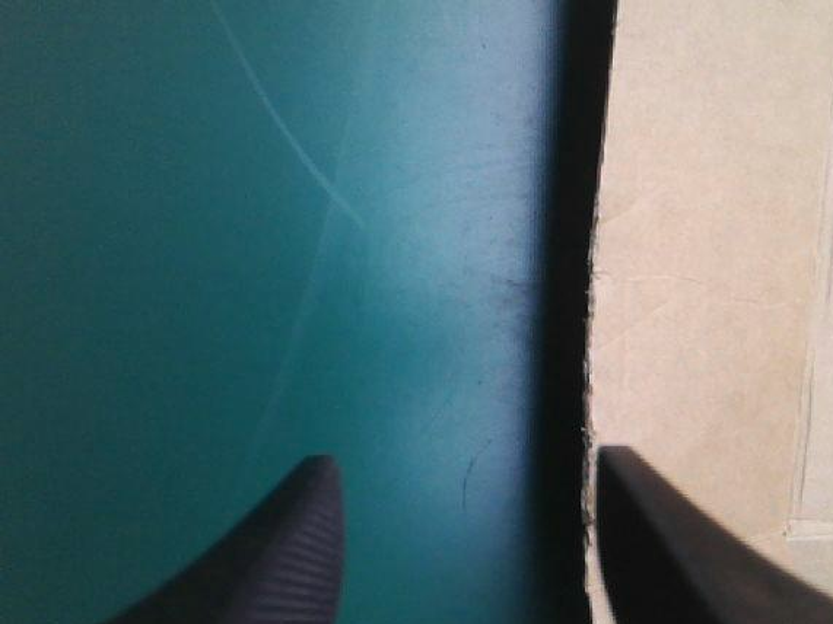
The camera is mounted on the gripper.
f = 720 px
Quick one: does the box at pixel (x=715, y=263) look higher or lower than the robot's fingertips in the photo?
The box at pixel (x=715, y=263) is higher in the photo.
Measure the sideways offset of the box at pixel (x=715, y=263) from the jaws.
8.9 cm to the right, approximately.
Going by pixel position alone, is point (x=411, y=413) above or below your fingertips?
Point (x=411, y=413) appears above the fingertips in the photo.
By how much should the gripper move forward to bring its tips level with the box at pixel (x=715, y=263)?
The box at pixel (x=715, y=263) is 14.3 cm ahead.
